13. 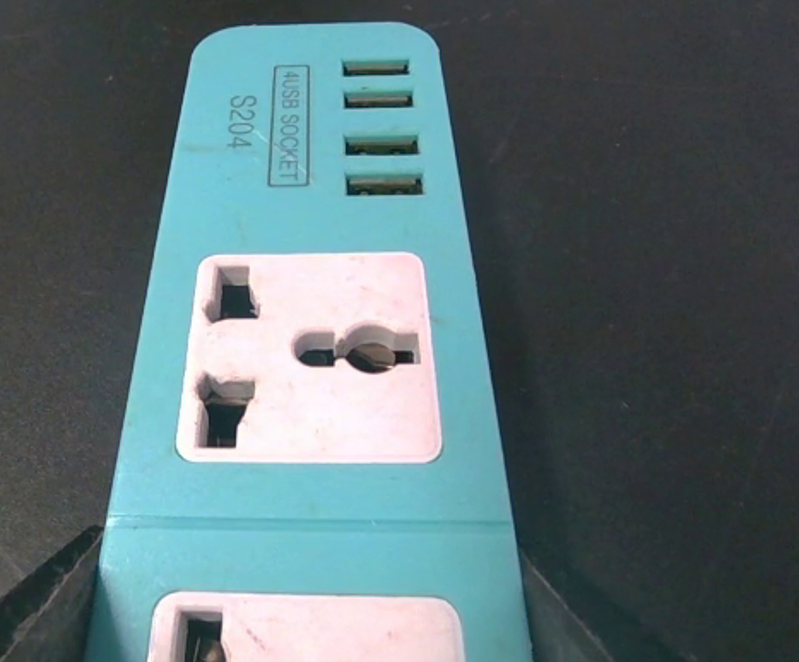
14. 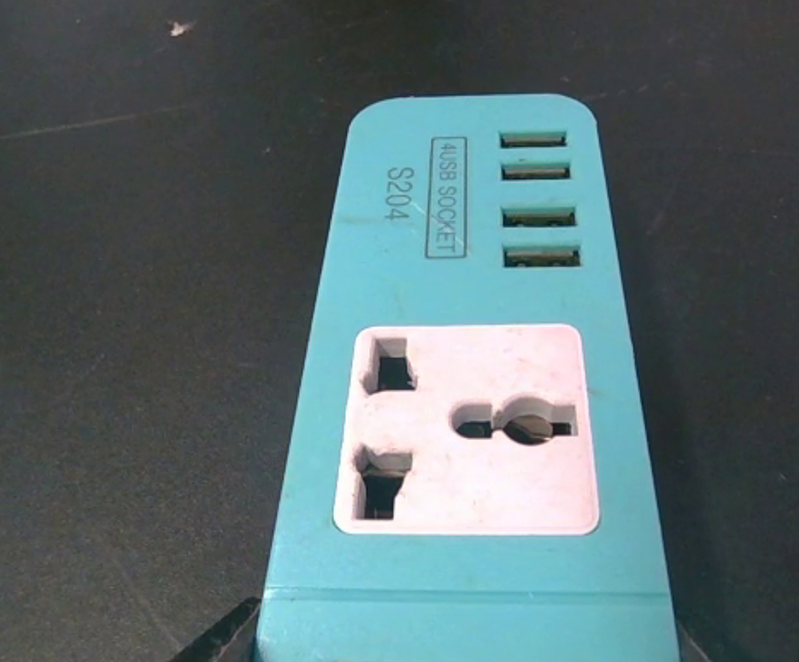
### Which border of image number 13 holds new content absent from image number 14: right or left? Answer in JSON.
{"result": "right"}

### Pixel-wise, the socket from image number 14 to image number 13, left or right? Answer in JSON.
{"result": "left"}

